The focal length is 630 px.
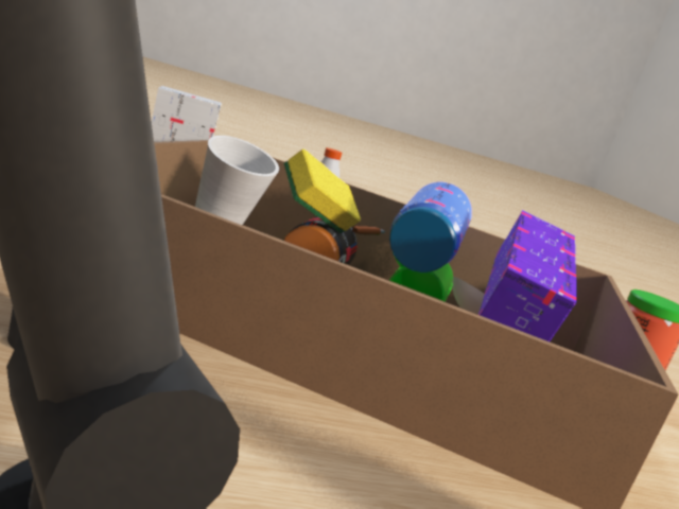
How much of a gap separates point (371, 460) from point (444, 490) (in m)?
0.059

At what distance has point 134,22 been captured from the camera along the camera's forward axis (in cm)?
22.0

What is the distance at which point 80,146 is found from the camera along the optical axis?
0.209 m

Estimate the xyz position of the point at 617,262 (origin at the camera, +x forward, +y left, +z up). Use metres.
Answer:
(1.742, -0.766, -0.022)

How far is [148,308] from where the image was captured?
0.252 m

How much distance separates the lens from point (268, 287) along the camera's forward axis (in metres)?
0.556

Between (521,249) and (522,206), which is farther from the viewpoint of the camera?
(522,206)

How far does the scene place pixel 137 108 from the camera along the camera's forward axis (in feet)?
0.736

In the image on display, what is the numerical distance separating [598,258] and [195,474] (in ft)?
5.344

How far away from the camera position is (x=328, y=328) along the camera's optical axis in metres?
0.547

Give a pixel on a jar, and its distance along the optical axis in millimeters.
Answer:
(431, 227), 726 millimeters

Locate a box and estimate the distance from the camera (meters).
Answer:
(533,278), 0.603 meters

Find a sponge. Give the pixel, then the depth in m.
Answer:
[320,191], 0.740 m

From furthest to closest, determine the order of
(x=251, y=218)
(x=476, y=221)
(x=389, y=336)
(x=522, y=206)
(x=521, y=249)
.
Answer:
1. (x=522, y=206)
2. (x=476, y=221)
3. (x=251, y=218)
4. (x=521, y=249)
5. (x=389, y=336)

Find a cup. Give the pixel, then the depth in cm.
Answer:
(231, 182), 64.0 cm

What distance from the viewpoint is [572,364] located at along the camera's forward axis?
0.495 m

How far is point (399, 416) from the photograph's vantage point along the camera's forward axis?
1.786ft

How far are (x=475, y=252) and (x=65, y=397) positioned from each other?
70.8 cm

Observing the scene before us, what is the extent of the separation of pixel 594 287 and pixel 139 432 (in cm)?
73.8

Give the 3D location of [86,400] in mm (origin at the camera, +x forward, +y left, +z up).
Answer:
(250, 101, -58)

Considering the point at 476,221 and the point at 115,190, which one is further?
the point at 476,221
